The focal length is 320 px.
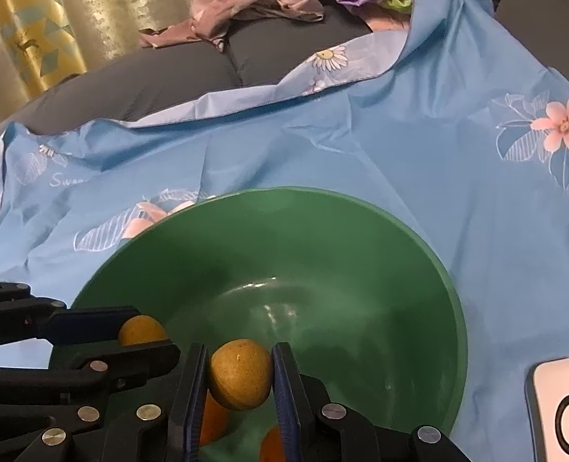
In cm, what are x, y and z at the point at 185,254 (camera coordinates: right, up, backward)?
(-6.9, -1.6, -21.3)

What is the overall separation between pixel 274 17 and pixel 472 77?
372 mm

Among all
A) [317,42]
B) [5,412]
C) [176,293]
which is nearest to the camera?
[5,412]

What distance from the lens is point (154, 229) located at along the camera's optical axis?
199 millimetres

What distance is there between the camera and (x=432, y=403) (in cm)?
10.5

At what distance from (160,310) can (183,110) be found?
1.390 feet

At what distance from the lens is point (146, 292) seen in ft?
0.655

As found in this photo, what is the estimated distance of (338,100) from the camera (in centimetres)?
44.2

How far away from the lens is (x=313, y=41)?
511mm

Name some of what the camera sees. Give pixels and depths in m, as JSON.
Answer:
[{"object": "dull yellow round fruit", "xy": [141, 329], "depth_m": 0.137}, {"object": "green bowl", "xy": [345, 277], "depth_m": 0.205}]

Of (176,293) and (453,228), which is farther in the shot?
(453,228)

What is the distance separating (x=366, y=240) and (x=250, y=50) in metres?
0.491

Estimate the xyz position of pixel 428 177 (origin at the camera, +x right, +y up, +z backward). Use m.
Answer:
(0.166, 0.064, -0.338)

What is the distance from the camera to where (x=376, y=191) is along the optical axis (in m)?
0.323

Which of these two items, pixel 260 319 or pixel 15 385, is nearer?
pixel 15 385

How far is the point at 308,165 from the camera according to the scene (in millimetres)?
378

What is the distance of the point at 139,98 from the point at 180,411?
23.16 inches

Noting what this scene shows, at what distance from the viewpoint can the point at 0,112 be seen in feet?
2.342
